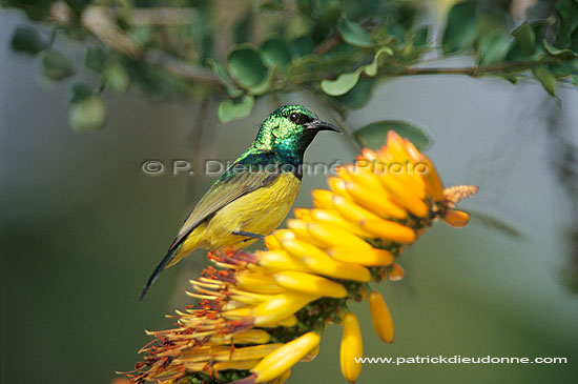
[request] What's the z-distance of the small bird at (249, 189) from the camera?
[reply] 29.5cm.
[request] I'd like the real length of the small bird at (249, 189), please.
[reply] 9.3cm.
